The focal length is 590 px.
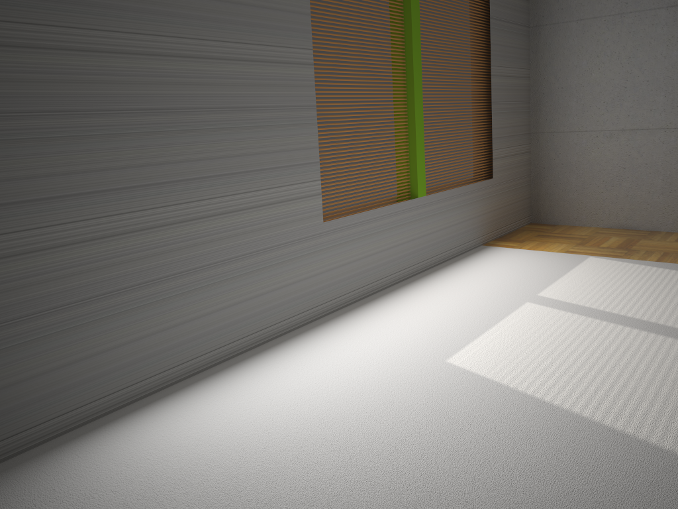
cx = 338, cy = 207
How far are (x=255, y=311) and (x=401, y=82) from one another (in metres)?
2.36

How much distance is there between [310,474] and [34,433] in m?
1.27

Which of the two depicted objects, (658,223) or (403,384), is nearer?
(403,384)

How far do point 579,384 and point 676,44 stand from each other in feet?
14.9

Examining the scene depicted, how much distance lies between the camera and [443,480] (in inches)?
86.1

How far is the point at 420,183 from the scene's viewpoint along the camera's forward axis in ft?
16.6

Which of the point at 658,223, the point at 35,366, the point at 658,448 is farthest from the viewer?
the point at 658,223

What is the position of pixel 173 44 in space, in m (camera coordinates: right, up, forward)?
(-0.86, 0.85, 3.05)

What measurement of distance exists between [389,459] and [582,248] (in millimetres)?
4025

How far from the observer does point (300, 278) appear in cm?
390

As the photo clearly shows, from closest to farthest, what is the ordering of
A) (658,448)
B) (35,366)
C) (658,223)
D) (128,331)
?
1. (658,448)
2. (35,366)
3. (128,331)
4. (658,223)

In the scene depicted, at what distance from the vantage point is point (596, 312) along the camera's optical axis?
389 cm

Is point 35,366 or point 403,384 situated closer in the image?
point 35,366

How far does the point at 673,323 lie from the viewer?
3.62 metres

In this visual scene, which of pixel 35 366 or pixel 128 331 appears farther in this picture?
pixel 128 331

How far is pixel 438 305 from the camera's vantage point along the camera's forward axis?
166 inches

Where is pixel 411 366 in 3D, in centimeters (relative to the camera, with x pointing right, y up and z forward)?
(40, -87, 321)

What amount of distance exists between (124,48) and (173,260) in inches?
43.1

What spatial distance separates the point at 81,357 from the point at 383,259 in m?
2.49

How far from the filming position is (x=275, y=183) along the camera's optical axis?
368 cm

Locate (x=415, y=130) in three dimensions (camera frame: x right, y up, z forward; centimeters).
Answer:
(65, 65, 495)

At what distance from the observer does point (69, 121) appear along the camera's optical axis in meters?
2.64

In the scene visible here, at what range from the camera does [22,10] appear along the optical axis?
2460 millimetres
